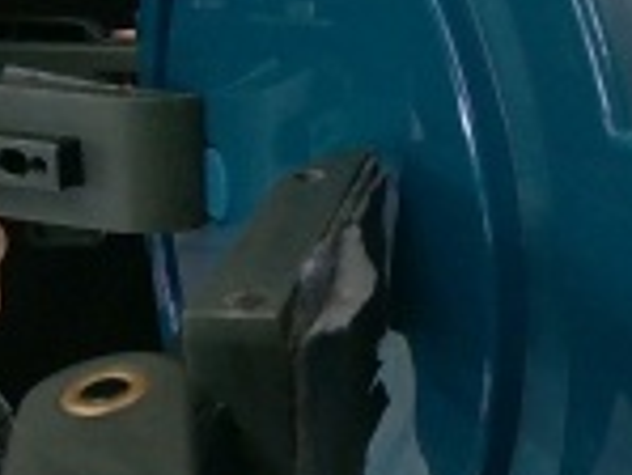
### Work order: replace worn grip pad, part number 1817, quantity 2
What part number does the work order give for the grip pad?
The part number given is 1817.

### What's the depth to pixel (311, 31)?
In this image, the depth of pixel (311, 31) is roughly 13 cm.

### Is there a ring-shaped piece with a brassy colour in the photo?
Yes, there is a brassy ring around a dark hole.

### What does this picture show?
Dark grey gripper parts, one with a worn and torn edge, are close up against a large, shiny blue surface with curved ridges.

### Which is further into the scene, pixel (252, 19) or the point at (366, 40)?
Comparing pixel (252, 19) with the point at (366, 40), the object at greater depth is pixel (252, 19).

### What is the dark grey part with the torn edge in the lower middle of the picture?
Probably a gripper finger

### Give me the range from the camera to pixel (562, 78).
The z-distance from the camera to pixel (562, 78) is 8 cm.

